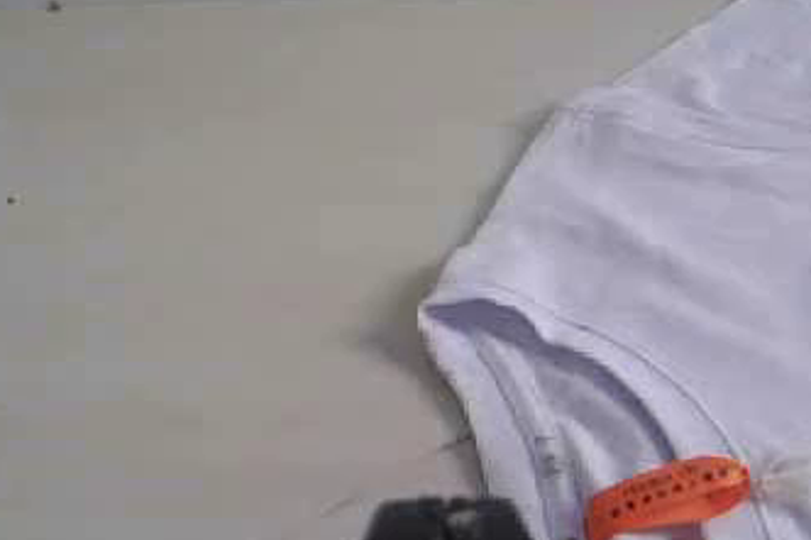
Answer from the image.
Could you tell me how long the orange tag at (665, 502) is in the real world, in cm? 5.1
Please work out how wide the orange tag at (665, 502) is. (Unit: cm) 1.9
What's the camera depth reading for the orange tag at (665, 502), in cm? 34.8
